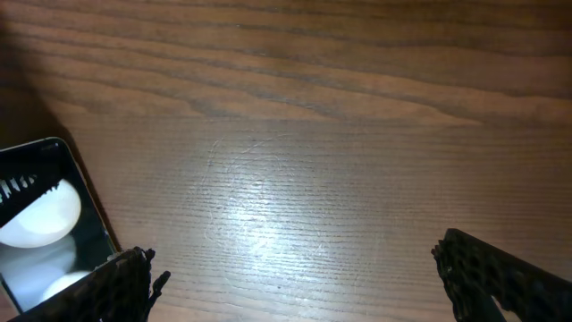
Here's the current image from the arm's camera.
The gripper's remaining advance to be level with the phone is 110 mm.
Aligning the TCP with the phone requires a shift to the left.
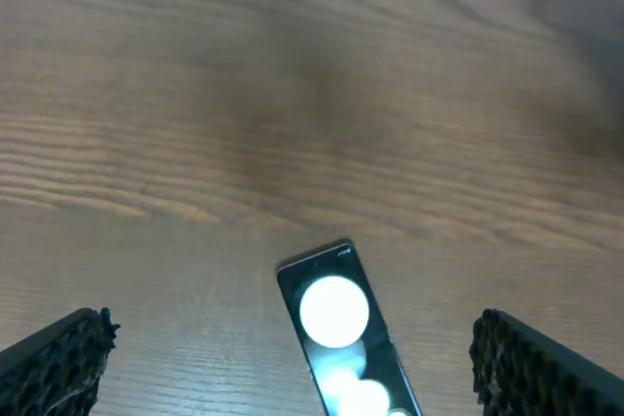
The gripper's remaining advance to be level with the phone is 173 mm.
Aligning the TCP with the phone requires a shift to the right.
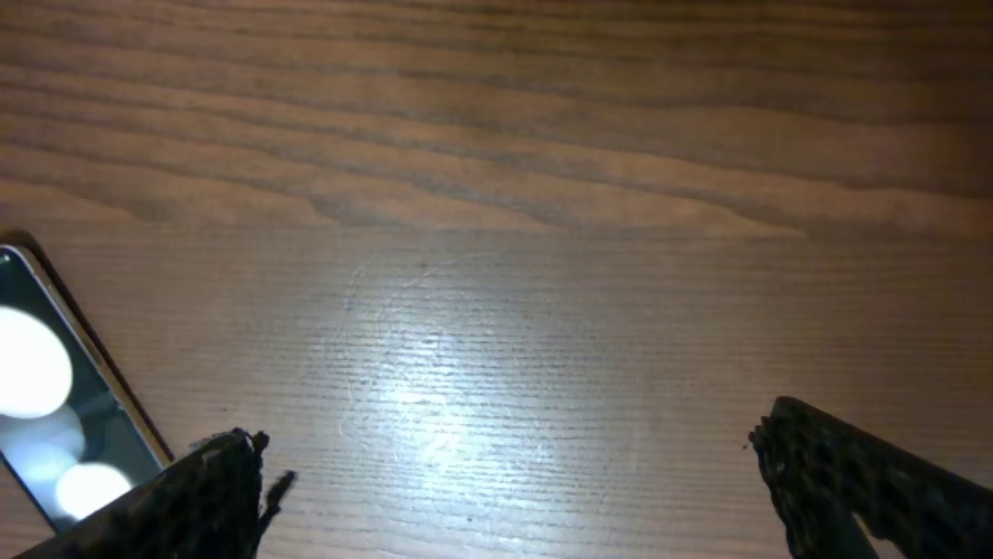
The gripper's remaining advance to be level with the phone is 108 mm.
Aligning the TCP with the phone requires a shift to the left.
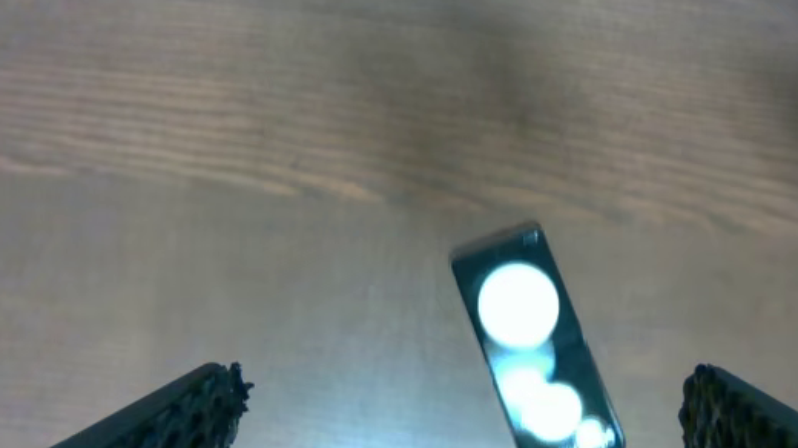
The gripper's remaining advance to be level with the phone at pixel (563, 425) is 166 mm.
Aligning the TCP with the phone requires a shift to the right.
